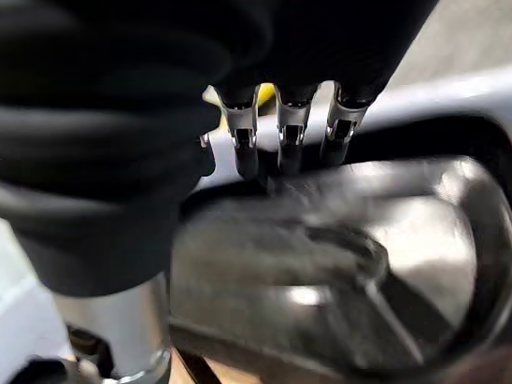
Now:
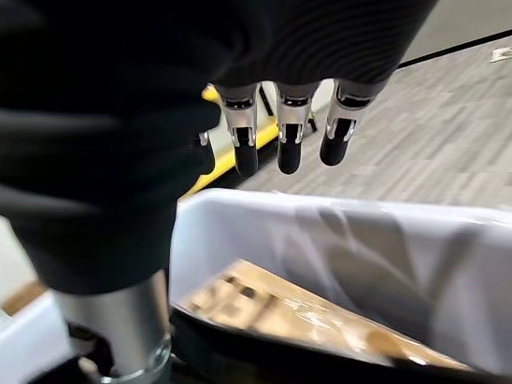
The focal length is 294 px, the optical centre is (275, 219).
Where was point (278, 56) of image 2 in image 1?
on the gripper
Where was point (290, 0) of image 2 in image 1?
on the gripper
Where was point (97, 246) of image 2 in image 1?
on the gripper
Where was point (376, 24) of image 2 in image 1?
on the gripper
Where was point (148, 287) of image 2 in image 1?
on the gripper
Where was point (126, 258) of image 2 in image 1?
on the gripper
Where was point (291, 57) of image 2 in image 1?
on the gripper
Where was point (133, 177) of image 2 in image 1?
on the gripper
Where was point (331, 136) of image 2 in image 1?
on the gripper
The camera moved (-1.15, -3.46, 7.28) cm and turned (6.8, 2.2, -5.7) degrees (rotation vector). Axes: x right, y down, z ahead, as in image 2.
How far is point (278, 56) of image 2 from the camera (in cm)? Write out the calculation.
Same point in image 1: it moves with the camera, so can't triangulate
Depth ≈ 7.2 cm
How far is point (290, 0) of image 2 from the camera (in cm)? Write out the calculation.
Same point in image 1: it moves with the camera, so can't triangulate
Depth ≈ 6.0 cm
